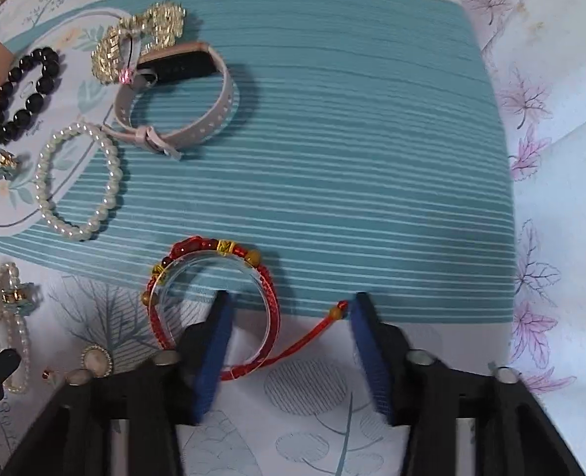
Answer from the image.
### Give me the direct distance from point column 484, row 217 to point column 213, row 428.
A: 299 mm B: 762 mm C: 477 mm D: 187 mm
D

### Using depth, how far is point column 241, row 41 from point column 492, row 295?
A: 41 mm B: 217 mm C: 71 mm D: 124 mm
B

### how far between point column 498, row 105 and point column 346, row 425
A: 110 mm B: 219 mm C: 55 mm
B

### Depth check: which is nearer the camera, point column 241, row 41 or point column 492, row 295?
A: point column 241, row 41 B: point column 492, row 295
B

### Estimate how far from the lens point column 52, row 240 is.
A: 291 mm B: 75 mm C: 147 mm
C

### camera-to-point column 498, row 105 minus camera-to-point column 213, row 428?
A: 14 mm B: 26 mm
B

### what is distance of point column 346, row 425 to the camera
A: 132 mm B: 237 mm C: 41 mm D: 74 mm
A

